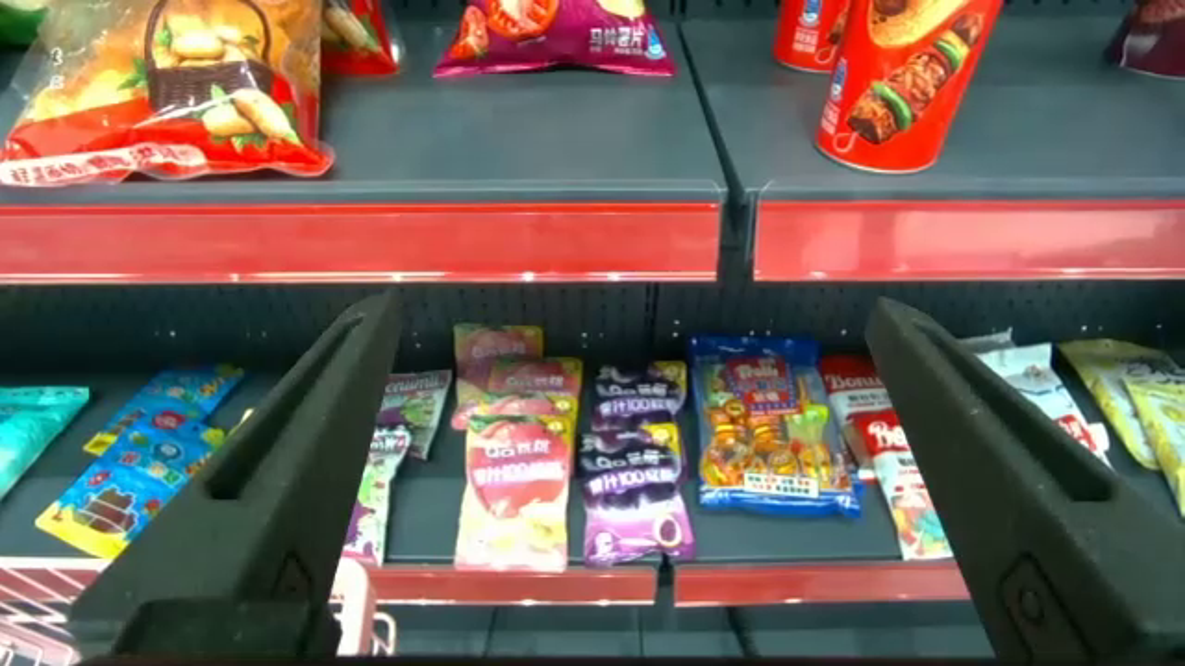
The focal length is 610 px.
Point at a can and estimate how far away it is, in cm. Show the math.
Location: (915, 39)
Edge pixels: (838, 59), (963, 93)
Apparent size = sqrt((963 - 838)^2 + (93 - 59)^2) = 130 px
Physical size: about 6.2 cm
Distance = focal length * physical size / apparent size = 610 * 6.2 / 130 = 29.1 cm
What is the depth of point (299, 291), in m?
0.727
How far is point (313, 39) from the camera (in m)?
0.359
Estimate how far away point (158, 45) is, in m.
0.320
